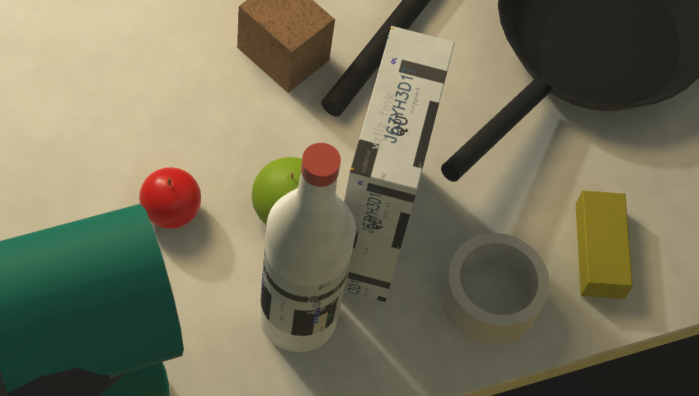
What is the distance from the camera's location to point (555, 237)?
138.0 cm

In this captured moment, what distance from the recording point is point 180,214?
51.49 inches

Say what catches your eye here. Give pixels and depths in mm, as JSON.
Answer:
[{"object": "box", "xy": [392, 155], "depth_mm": 1141}]

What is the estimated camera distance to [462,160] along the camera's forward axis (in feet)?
4.356

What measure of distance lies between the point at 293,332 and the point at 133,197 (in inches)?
9.07

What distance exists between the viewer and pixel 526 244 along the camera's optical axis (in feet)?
4.326

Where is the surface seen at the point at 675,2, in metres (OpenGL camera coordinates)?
(0.365, 0.219, -1.520)

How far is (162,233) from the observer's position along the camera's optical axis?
1341mm

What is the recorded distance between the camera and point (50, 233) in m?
0.896

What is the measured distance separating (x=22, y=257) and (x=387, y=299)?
0.522 m

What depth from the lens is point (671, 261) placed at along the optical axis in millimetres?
1379

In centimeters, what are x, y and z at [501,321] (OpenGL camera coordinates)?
(14.3, -11.6, -127.7)

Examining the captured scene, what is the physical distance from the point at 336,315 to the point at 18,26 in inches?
18.88

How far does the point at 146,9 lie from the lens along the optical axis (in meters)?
1.467

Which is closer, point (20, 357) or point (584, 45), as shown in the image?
point (20, 357)

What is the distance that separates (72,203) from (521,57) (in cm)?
48.7

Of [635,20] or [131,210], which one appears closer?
[131,210]
